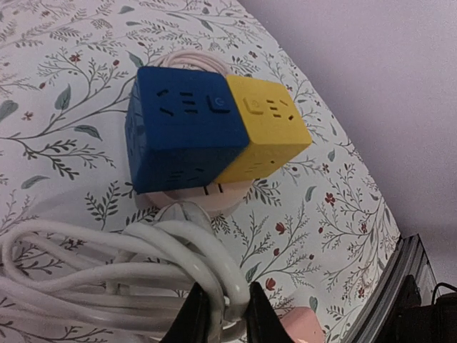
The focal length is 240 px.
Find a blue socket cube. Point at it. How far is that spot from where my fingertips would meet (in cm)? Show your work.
Where the fingertips would meet: pixel (227, 293), depth ≈ 9.3 cm
Blue socket cube: pixel (182, 128), depth ≈ 12.2 cm
Ahead = object depth - fingertip depth = 12.2 - 9.3 = 2.9 cm
Right of the fingertips ≈ -2.3 cm
Down from the fingertips ≈ -7.3 cm
Total distance = √(ahead² + right² + down²) = √(2.9² + (-2.3)² + (-7.3)²) = 8.2 cm
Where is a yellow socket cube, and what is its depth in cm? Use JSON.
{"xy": [270, 128], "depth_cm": 15.4}
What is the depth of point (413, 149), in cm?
35.4
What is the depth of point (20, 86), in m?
0.17
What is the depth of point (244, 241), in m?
0.21
